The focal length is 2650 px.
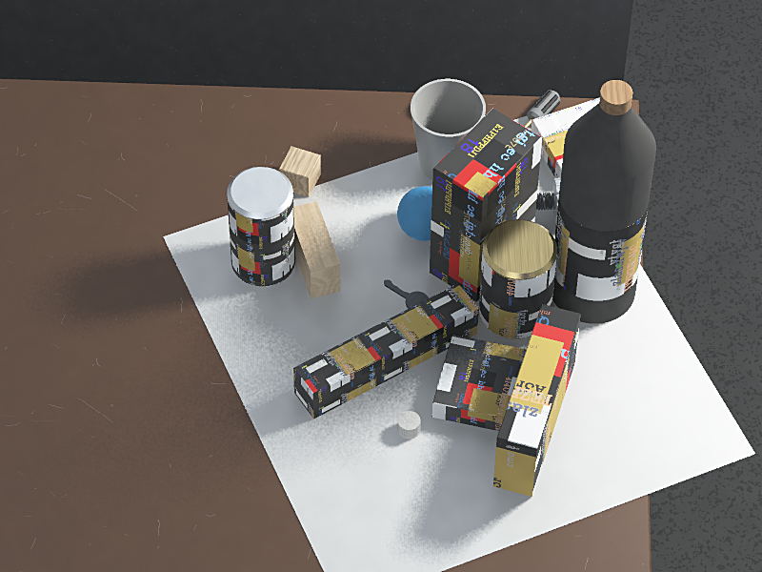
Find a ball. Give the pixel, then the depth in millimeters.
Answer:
(416, 213), 2718 millimeters

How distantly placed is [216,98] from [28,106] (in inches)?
8.01

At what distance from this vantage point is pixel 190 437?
8.580 feet

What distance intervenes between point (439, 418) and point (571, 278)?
0.193 m

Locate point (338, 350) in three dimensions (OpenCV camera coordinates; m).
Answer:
(-0.042, 0.064, 2.622)

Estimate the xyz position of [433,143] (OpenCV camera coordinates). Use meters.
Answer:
(0.055, -0.147, 2.741)

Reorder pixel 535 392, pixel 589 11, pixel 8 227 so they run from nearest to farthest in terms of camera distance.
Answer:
pixel 535 392 < pixel 8 227 < pixel 589 11

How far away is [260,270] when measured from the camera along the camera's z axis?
2.695m

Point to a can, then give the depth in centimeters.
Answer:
(516, 276), 259.9 centimeters

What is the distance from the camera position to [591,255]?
2.607 metres

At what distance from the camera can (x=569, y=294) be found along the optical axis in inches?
105.29

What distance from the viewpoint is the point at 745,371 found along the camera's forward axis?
340.1cm

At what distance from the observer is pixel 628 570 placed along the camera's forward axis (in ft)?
8.299

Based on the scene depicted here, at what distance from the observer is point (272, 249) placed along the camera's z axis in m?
2.670

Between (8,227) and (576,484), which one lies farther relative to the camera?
(8,227)

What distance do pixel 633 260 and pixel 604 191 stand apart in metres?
0.137

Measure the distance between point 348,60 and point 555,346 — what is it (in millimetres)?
777

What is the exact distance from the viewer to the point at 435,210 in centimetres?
264.5

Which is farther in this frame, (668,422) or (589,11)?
(589,11)
